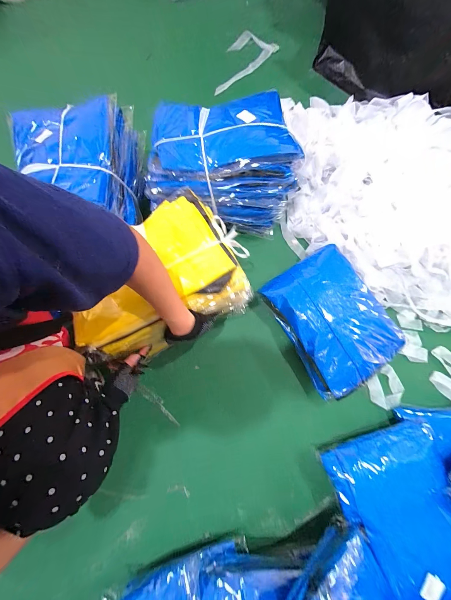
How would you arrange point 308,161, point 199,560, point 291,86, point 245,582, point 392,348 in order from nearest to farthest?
point 245,582, point 199,560, point 392,348, point 308,161, point 291,86

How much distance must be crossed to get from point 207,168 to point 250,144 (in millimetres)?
108

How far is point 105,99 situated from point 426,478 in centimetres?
111.7

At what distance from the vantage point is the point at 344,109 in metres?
0.764

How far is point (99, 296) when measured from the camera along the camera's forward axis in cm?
32.3

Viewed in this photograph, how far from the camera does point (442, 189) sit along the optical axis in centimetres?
62.4

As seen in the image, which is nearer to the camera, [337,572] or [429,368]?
[337,572]

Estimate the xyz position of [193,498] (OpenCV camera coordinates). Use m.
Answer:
(-0.075, 0.464, 0.561)

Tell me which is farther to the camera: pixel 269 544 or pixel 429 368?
pixel 429 368

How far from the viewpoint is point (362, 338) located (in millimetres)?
557

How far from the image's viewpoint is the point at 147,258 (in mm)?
364

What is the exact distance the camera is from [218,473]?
0.575m

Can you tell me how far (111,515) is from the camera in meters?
0.541

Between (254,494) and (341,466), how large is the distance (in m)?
0.213

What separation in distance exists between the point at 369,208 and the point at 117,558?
102.3 centimetres

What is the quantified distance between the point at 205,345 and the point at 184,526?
407 mm

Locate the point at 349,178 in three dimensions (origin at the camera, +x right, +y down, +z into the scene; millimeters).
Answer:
(354, -348, 687)

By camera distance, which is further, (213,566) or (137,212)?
(137,212)

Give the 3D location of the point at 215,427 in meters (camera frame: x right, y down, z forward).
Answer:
(-0.025, 0.316, 0.597)

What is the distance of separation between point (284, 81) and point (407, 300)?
37.26 inches

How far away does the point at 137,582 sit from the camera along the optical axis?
46.9 cm

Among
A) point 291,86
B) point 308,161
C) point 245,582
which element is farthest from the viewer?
point 291,86

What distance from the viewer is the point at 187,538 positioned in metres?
0.539
